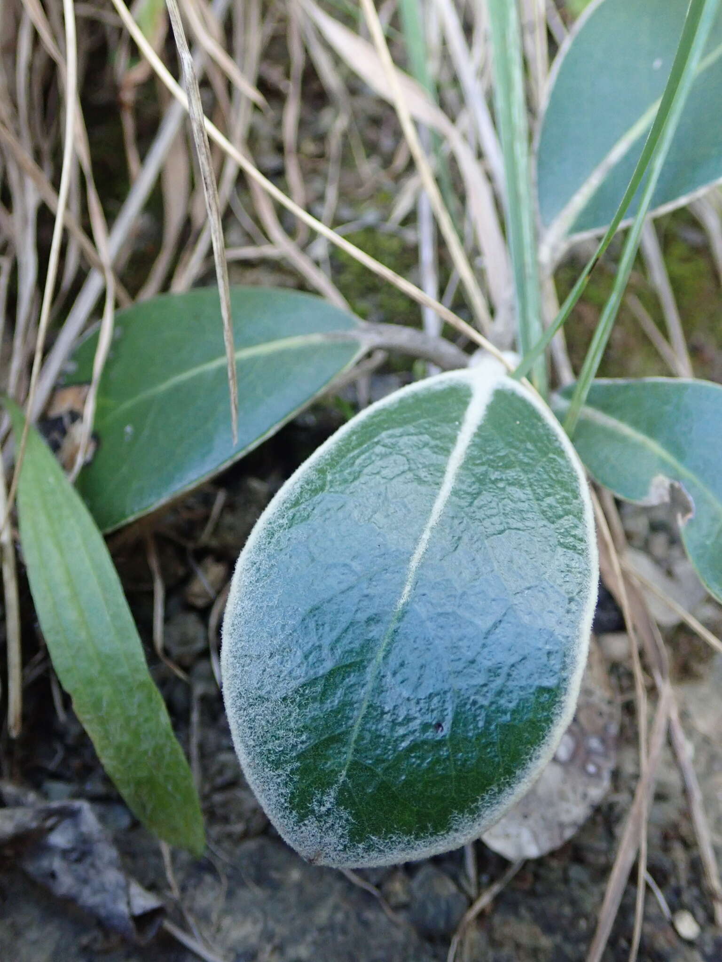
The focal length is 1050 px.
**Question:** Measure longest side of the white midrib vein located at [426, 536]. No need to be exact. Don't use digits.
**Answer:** Seven centimetres.

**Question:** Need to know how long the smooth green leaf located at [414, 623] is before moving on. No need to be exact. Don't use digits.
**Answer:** Eight centimetres.

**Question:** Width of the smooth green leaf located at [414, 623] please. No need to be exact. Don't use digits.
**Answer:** Five centimetres.

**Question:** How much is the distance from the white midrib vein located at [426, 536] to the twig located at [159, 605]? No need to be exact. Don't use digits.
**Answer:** Seven centimetres.

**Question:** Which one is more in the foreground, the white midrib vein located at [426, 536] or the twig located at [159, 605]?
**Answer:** The white midrib vein.

